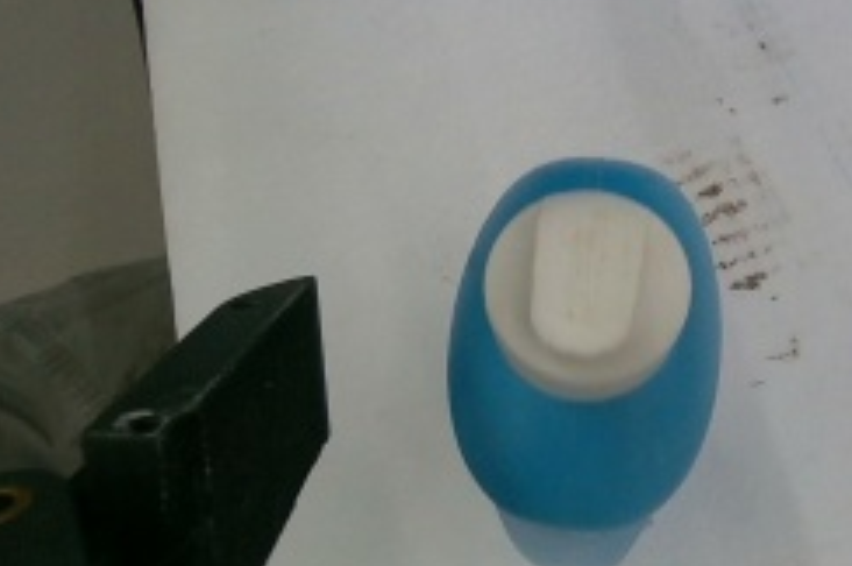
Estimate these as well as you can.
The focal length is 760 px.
**Which way should I slide the crop box to centre the blue bottle near column 581, row 358, right or left?**
right

**Would pulling the blue bottle near column 581, row 358 to the left bring it closer to the centre of the photo?**
yes

